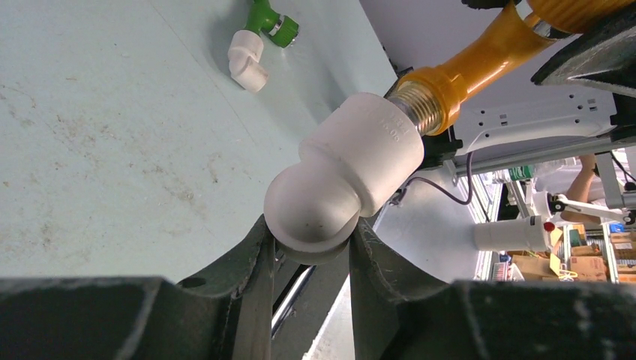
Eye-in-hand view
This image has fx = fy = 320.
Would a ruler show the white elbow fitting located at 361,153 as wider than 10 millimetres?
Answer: Yes.
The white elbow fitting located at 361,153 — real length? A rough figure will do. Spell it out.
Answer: Fifty-nine millimetres.
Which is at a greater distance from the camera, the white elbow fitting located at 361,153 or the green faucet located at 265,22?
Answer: The green faucet.
